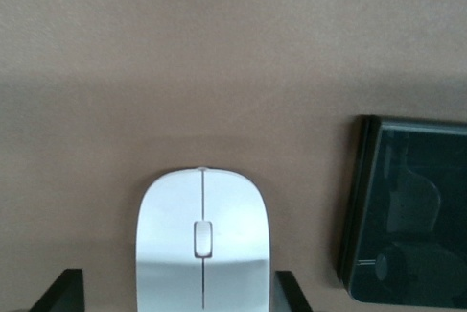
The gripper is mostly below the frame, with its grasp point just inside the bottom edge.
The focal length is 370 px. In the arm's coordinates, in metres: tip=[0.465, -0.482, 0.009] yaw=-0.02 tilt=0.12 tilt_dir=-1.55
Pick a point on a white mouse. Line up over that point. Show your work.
White mouse: pixel (200, 273)
Where the gripper would land: (178, 297)
Offset right in the picture ≈ 0.010 m
Offset up in the picture ≈ 0.017 m
Picture right, in the arm's axes = (cos(yaw), sin(yaw)) = (cos(-0.02), sin(-0.02)) = (1.000, -0.020)
Picture up, in the arm's axes = (-sin(yaw), cos(yaw)) = (0.020, 1.000)
Move = offset right · picture right + offset up · picture up = 0.010 · (1.000, -0.020) + 0.017 · (0.020, 1.000) = (0.010, 0.017) m
Target = tip + move = (0.465, -0.482) + (0.010, 0.017) = (0.475, -0.465) m
Distance to move = √(0.010² + 0.017²) = 0.01972 m
Lined up before moving (within 0.02 m)? 0.01972 < 0.02, so yes
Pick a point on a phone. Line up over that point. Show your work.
Phone: pixel (424, 211)
Where the gripper would land: (178, 297)
Offset right in the picture ≈ 0.104 m
Offset up in the picture ≈ 0.039 m
Picture right, in the arm's axes = (cos(yaw), sin(yaw)) = (cos(-0.02), sin(-0.02)) = (1.000, -0.020)
Picture up, in the arm's axes = (-sin(yaw), cos(yaw)) = (0.020, 1.000)
Move = offset right · picture right + offset up · picture up = 0.104 · (1.000, -0.020) + 0.039 · (0.020, 1.000) = (0.105, 0.037) m
Target = tip + move = (0.465, -0.482) + (0.105, 0.037) = (0.570, -0.445) m
Distance to move = √(0.105² + 0.037²) = 0.111 m
Lined up before moving (within 0.02 m)? 0.111 ≥ 0.02, so no
